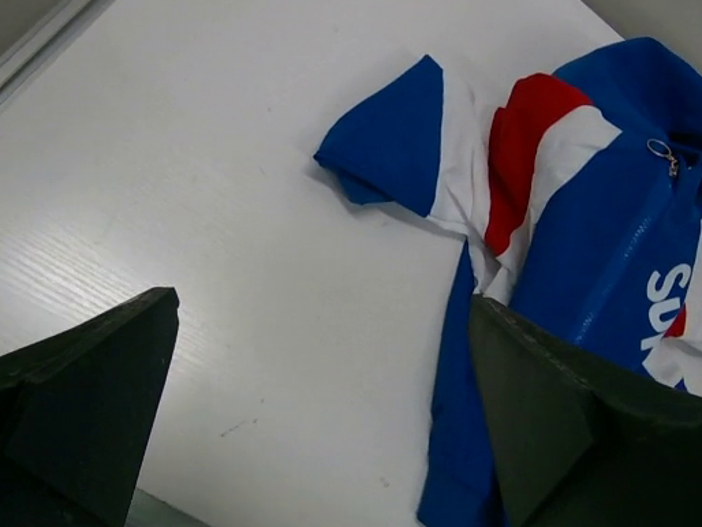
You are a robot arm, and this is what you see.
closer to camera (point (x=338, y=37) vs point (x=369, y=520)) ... Point (x=369, y=520).
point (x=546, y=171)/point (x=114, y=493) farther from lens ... Point (x=546, y=171).
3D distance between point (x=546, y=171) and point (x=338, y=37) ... 0.23 m.
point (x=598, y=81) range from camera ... 0.49 m.
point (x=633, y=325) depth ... 0.46 m.
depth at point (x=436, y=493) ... 0.43 m.
